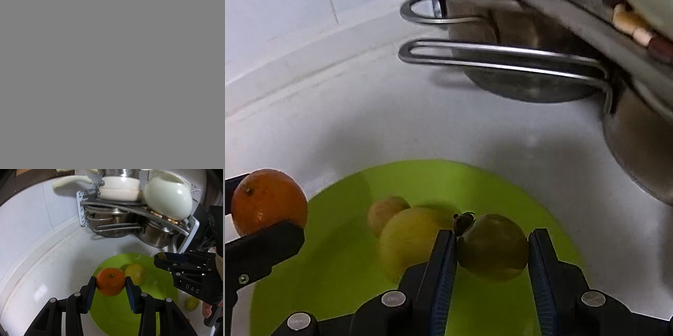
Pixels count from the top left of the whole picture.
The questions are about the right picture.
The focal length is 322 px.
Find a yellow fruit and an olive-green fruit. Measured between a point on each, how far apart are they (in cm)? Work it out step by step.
Yellow fruit: at (409, 242), depth ≈ 15.6 cm
Olive-green fruit: at (493, 247), depth ≈ 11.1 cm
Gap across the image ≈ 4.4 cm
Depth gap = 15.6 - 11.1 = 4.5 cm
Straight-line distance = sqrt(gap across the image^2 + depth gap^2) = sqrt(4.4^2 + 4.5^2) = 6.3 cm
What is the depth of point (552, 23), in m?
0.221
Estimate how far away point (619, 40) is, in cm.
13.3
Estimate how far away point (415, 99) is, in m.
0.306
